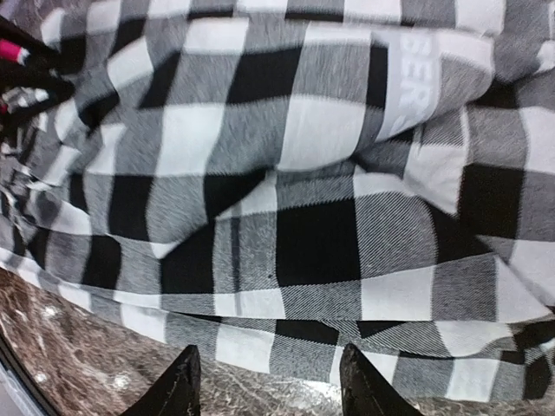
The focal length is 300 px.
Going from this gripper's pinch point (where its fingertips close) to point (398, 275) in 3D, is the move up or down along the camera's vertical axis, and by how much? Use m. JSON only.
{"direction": "up", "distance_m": 0.021}

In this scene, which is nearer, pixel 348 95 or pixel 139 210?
pixel 348 95

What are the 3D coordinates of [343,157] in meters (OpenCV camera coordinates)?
(0.036, -0.025, 0.141)

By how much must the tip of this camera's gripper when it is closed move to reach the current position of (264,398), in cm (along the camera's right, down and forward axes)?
(-0.4, 7.5, 7.8)

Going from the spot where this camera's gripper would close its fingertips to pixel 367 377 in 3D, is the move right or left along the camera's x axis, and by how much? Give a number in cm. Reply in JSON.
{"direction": "right", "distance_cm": 2.6}

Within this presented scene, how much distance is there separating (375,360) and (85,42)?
0.31 metres

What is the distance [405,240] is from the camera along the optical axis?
12.7 cm

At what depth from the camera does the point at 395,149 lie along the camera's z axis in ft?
0.47

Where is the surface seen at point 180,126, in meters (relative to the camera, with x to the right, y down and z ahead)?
(-0.049, -0.046, 0.156)

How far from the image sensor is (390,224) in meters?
0.13

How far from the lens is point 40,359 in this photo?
24.6 centimetres

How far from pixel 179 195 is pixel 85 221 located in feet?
0.32

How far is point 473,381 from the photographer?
0.392ft

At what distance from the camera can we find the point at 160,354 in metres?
0.19

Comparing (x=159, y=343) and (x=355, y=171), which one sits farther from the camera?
(x=159, y=343)

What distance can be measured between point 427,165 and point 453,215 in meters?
0.03

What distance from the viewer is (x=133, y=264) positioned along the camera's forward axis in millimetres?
168

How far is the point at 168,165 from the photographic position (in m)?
0.16

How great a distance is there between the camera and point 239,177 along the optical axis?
14.8 cm

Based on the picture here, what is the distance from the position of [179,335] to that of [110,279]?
0.06 metres

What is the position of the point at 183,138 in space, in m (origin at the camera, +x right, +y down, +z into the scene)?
(-0.047, -0.038, 0.155)

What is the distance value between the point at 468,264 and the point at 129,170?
0.20 metres

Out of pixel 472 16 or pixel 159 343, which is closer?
pixel 472 16

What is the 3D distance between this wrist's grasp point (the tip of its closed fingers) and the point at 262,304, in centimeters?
4.9

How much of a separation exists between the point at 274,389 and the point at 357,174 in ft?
0.47
